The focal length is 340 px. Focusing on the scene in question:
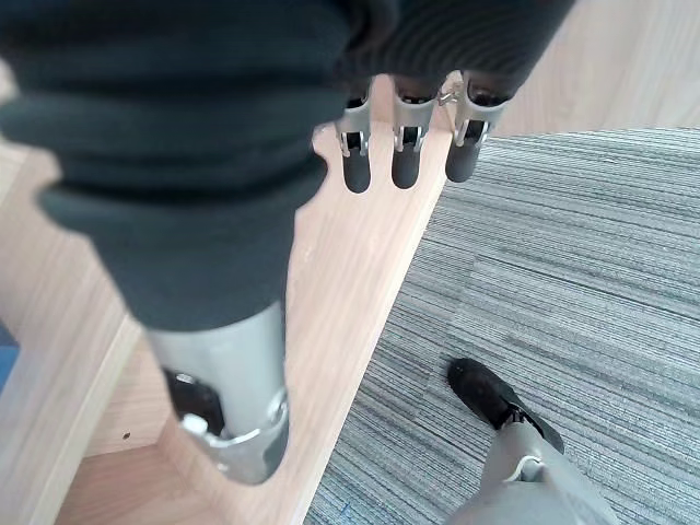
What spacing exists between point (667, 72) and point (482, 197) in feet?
0.971

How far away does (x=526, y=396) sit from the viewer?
53.8 centimetres

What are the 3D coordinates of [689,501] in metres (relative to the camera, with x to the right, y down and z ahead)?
(0.456, 0.284, 0.429)

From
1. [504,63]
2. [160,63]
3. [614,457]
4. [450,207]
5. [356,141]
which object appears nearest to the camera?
[160,63]

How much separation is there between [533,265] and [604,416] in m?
0.244

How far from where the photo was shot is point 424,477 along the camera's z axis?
1.845 ft

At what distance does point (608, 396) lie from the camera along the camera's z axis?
497 millimetres

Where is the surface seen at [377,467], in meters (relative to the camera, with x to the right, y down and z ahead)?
(0.076, 0.322, 0.595)

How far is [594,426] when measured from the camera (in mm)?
494

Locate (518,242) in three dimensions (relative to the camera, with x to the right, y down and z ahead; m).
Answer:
(0.327, -0.066, 0.611)

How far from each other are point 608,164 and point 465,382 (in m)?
0.441

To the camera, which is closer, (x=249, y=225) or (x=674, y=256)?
(x=249, y=225)

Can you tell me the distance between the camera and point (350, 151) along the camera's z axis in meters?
0.168

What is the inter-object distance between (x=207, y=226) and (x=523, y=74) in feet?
0.258

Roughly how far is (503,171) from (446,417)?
46.6 cm

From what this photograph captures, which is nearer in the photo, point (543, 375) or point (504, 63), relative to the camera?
point (504, 63)

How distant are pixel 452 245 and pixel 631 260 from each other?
10.52 inches

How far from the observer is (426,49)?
64mm

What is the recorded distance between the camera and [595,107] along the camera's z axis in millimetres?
505

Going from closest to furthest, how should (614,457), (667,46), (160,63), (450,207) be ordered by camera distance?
(160,63) → (667,46) → (614,457) → (450,207)

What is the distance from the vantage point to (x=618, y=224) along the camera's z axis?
0.555m

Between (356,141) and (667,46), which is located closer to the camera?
(356,141)

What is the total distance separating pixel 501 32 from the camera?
0.206ft
